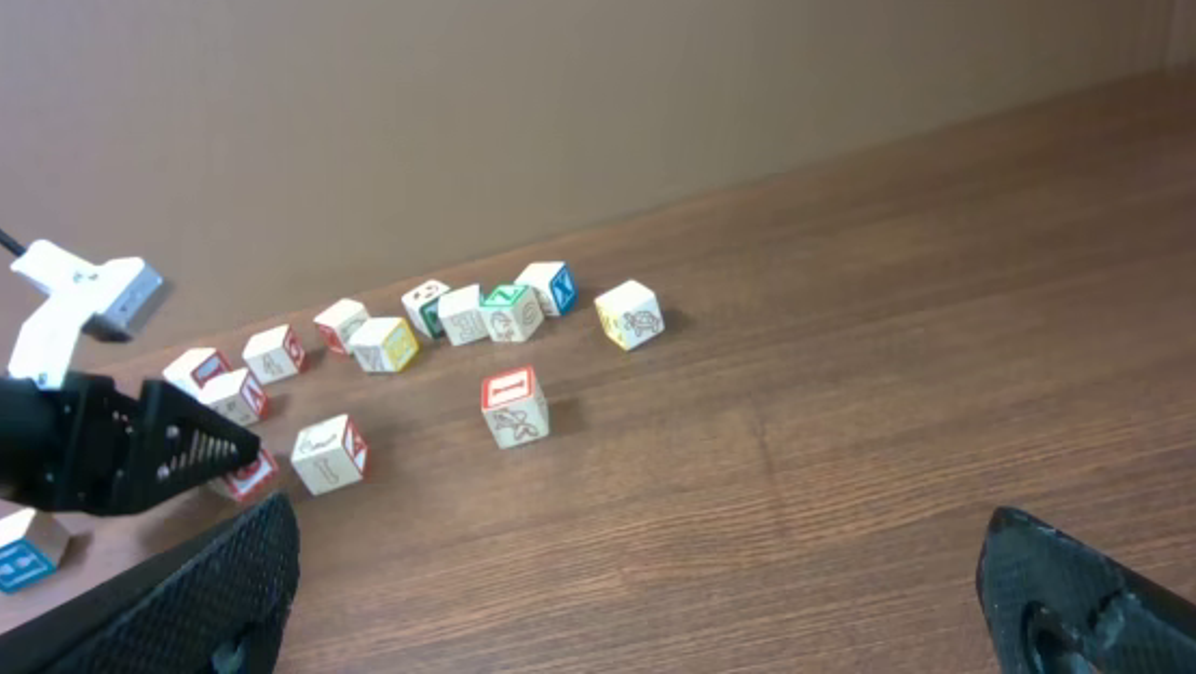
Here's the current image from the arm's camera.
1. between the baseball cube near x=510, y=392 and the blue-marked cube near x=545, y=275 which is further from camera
The blue-marked cube
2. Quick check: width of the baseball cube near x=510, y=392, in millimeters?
Roughly 34 mm
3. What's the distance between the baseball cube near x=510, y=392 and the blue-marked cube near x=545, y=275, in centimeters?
Roughly 13.4 cm
